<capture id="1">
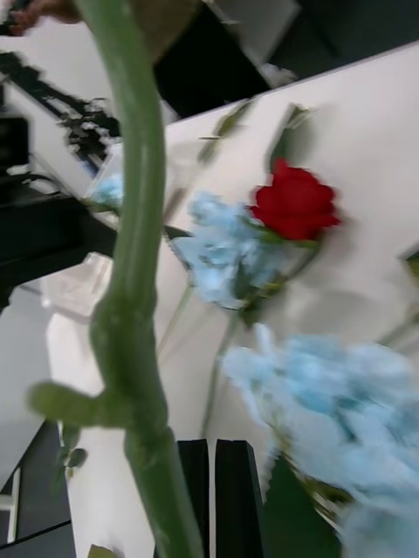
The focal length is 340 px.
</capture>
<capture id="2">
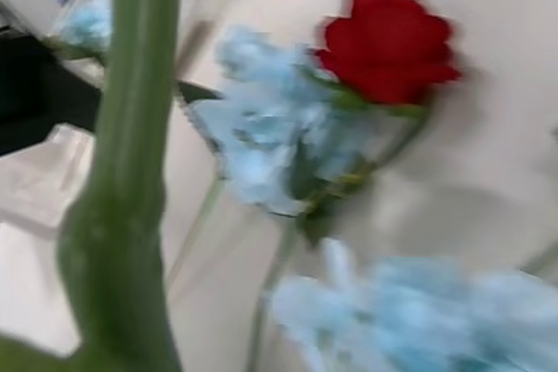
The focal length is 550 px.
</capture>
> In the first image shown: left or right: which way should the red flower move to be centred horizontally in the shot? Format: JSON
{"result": "left"}
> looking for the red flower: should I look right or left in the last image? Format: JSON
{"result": "right"}
